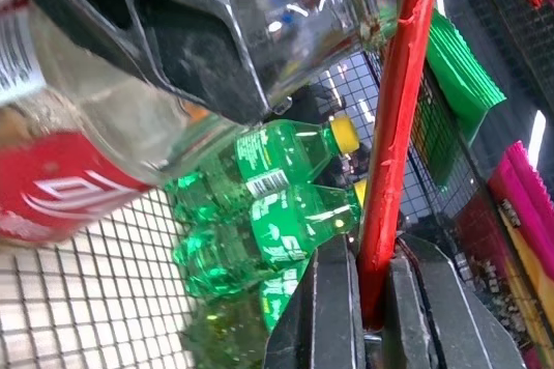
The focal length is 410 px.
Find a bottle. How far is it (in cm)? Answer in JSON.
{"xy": [275, 157], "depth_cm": 33.7}
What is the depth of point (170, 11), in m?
0.067
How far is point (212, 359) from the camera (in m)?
0.267
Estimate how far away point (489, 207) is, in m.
0.211
